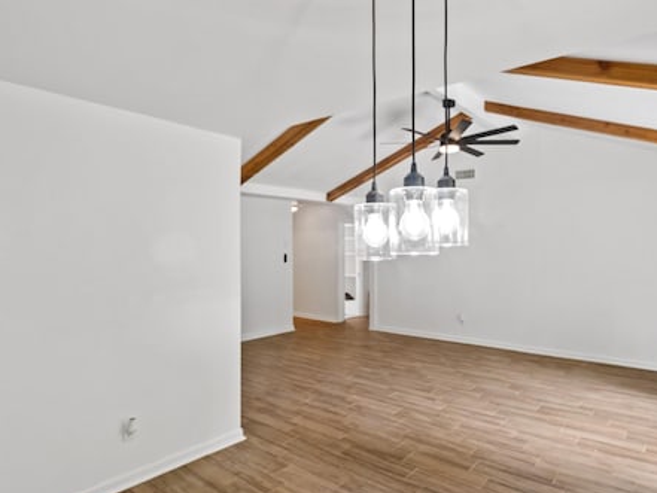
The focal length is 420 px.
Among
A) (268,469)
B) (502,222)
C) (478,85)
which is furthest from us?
(502,222)

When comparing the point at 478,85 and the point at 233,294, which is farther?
the point at 478,85

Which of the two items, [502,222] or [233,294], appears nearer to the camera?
[233,294]

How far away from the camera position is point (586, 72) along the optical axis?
2.92 metres

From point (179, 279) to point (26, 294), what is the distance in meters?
0.90

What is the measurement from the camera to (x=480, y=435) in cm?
348

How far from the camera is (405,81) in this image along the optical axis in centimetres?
274

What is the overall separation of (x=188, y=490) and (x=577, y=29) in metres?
3.52

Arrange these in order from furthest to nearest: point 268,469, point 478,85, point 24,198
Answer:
point 478,85 > point 268,469 > point 24,198

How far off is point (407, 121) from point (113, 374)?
4.68 metres

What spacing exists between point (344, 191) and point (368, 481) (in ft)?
17.8

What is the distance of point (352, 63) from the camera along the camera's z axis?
2.50 metres

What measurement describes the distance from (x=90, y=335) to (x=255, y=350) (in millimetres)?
3894

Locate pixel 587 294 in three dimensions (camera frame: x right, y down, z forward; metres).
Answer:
(3.55, 0.65, 5.42)

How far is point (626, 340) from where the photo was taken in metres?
5.11

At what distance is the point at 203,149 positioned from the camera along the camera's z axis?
131 inches

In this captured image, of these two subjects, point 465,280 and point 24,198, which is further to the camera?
point 465,280

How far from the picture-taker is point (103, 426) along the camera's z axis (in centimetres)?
286

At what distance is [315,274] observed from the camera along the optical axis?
899 cm

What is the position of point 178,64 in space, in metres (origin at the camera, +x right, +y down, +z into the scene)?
(-0.86, -1.06, 2.50)

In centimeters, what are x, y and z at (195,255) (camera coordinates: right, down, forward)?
(-99, 6, 331)

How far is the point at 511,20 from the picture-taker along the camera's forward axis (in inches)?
75.6

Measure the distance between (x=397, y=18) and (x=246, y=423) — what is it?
3.45 m
